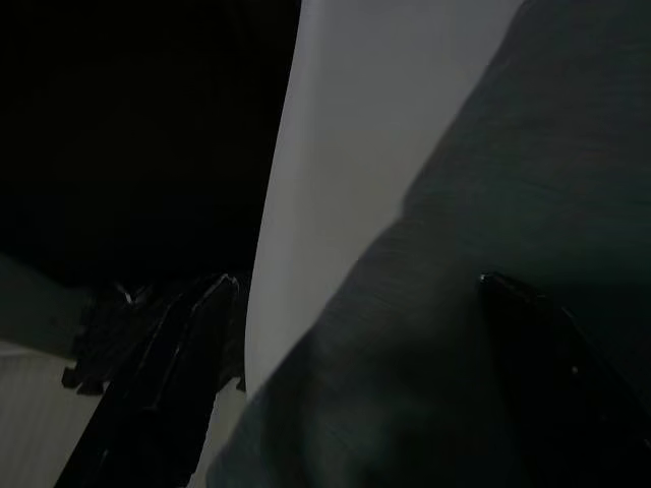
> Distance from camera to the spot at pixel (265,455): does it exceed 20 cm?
No
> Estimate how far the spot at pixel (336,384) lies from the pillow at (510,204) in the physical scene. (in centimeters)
7.4
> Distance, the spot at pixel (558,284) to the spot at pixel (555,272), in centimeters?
0.3
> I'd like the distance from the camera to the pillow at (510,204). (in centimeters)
12.1
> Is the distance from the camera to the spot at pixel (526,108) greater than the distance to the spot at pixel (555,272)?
Yes
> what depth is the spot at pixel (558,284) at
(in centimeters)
10.6
